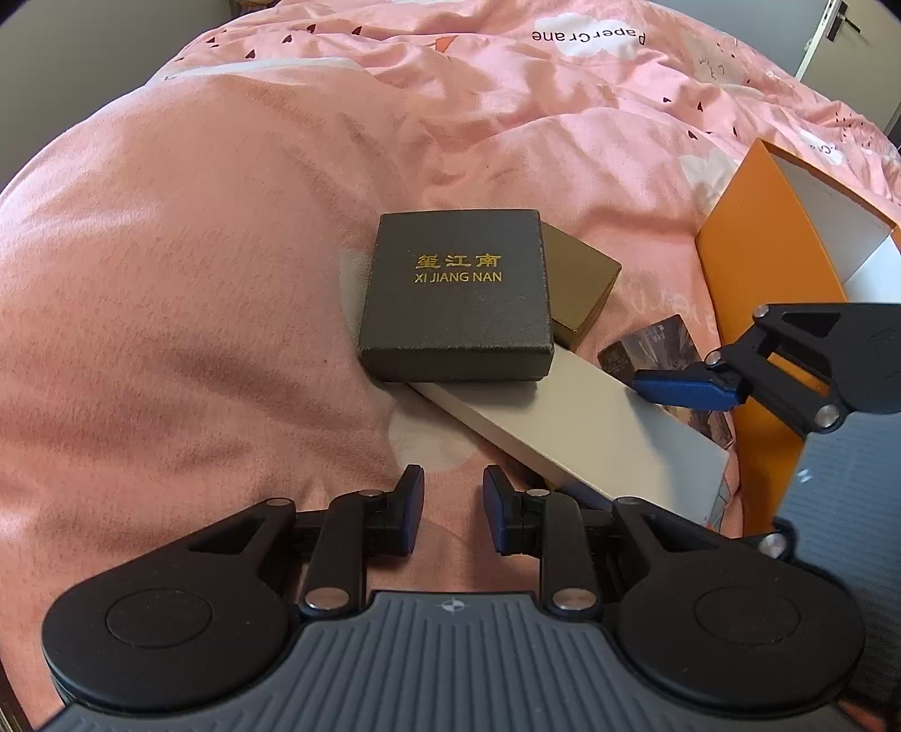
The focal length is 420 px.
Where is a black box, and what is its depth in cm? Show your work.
Location: (459, 293)
Opposite edges: (366, 296), (547, 294)
Size in pixels = √((547 - 366)² + (296 - 294)²) = 181 px
Real size ≈ 6.9 cm
Depth = focal length · real size / size in pixels = 420 · 6.9 / 181 = 16.0 cm
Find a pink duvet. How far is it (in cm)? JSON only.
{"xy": [226, 254], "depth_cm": 10.7}
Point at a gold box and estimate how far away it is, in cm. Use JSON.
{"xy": [583, 282], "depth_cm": 20.4}
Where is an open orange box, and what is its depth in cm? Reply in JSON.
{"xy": [755, 265], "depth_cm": 21.1}
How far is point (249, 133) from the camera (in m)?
0.128
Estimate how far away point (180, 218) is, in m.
0.098
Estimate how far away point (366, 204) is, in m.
0.176
